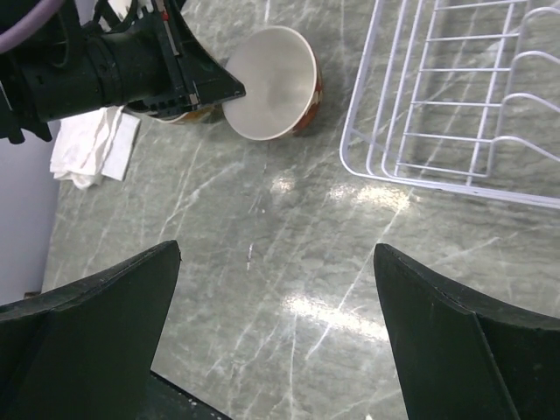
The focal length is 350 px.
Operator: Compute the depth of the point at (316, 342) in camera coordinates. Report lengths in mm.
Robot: 366 millimeters
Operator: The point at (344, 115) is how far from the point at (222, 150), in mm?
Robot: 176 millimeters
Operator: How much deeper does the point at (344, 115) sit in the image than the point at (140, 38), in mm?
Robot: 89 millimeters
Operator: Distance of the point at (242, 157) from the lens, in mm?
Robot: 447 millimeters
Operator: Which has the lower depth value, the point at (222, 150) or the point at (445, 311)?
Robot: The point at (445, 311)
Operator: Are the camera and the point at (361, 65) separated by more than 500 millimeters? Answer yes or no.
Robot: No
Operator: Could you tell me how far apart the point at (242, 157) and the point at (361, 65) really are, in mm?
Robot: 227 millimeters
